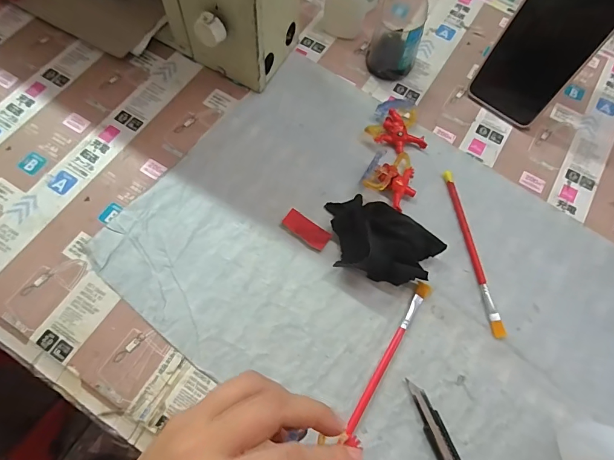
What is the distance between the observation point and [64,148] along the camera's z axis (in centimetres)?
36.1

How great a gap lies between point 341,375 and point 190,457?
148 mm

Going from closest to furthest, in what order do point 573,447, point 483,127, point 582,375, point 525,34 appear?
point 573,447
point 582,375
point 525,34
point 483,127

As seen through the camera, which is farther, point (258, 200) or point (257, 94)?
point (257, 94)

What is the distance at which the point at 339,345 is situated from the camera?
30.6 cm

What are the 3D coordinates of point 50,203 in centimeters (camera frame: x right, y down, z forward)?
(-22.7, -2.4, 33.9)

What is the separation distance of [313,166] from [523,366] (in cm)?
24.7

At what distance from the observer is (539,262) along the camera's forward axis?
33.9 cm

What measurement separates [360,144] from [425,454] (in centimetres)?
26.9

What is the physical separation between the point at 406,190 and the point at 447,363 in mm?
151

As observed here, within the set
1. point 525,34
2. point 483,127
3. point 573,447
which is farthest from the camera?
point 483,127

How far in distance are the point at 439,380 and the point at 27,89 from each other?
0.469 meters

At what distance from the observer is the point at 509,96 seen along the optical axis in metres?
0.379

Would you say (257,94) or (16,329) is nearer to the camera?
(16,329)

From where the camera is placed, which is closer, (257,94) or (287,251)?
(287,251)

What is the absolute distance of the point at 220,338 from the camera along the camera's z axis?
0.302 m

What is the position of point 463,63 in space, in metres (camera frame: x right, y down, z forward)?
(0.175, -0.186, 0.426)

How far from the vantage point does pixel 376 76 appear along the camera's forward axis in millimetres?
414

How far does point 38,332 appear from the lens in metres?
0.296

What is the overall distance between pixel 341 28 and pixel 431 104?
0.132 m

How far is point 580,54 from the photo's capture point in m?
0.329

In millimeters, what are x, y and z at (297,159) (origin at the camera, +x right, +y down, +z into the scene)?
(-10, -68, 370)

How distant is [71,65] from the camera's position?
1.308ft
